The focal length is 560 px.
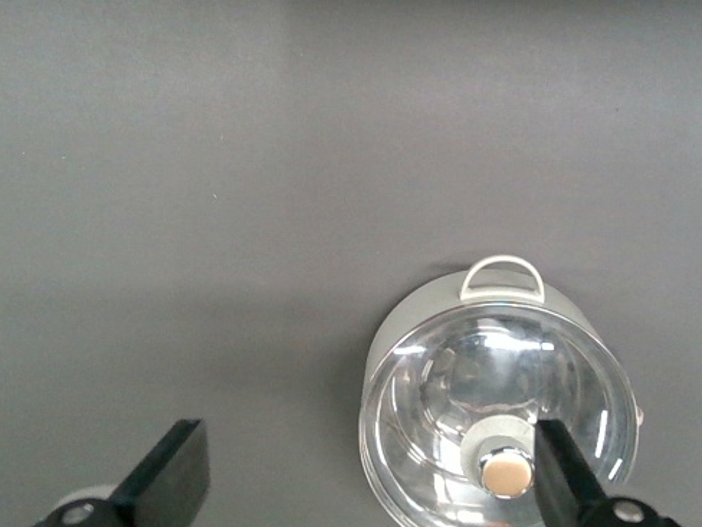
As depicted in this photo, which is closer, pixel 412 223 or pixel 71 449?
pixel 412 223

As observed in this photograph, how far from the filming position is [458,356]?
1.888 ft

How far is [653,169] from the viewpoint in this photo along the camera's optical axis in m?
0.54

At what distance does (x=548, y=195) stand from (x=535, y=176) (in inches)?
0.94

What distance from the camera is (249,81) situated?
568 millimetres

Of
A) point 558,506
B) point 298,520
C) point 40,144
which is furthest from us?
point 298,520

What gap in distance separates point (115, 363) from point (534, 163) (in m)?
0.51

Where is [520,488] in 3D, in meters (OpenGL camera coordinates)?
(0.128, -0.170, -0.415)

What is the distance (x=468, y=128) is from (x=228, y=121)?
0.25 m

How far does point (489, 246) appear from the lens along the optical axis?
0.57 m

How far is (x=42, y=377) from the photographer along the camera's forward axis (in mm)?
658

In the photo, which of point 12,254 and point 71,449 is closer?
point 12,254

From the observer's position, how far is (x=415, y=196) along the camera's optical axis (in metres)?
0.57

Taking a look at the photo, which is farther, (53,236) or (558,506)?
(53,236)

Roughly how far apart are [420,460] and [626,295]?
275mm

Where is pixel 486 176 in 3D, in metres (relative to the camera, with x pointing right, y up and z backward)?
(0.140, 0.090, -0.561)

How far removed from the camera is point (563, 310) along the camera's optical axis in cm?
47.4

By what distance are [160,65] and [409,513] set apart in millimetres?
493

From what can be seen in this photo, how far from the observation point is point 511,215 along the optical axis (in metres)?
0.57

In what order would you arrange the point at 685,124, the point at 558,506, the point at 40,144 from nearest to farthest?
the point at 558,506
the point at 685,124
the point at 40,144

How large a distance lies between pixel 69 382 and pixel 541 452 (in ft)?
2.09

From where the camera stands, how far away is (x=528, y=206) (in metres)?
0.56

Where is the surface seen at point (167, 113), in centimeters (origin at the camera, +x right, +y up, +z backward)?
(-18.8, 15.5, -58.3)
